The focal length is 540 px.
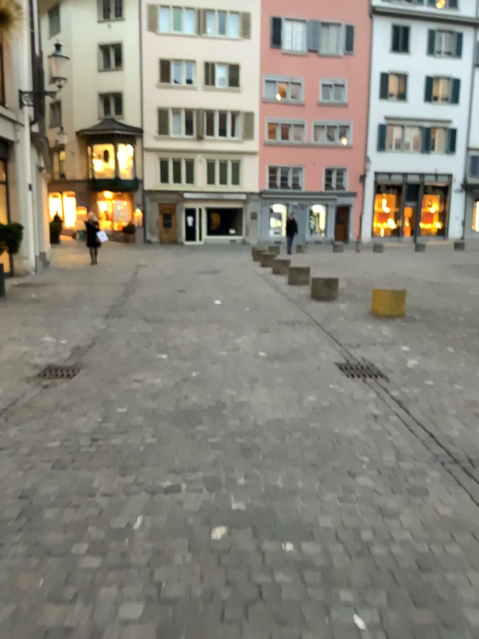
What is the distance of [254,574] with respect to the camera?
2.10 meters

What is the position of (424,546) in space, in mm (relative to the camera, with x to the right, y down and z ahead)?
(808, 1018, 2334)

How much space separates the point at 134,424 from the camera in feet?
12.1

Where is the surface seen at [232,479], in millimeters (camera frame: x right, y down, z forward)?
(-35, 898, 2891)

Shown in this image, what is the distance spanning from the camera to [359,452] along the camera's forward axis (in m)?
3.33

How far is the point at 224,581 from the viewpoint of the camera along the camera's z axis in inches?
80.7

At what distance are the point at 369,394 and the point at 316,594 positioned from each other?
2.68m

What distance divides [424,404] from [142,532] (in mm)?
2723

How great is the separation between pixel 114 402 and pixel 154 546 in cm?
200

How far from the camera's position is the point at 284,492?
277cm

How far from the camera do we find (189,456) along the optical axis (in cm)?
317

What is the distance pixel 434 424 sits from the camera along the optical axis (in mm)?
3854

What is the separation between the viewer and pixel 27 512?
2547 mm

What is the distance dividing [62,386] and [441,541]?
326cm

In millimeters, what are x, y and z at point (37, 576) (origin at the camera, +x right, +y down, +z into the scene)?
(-779, 1023, 2078)

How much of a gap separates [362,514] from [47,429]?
214 centimetres

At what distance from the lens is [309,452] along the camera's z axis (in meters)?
3.29
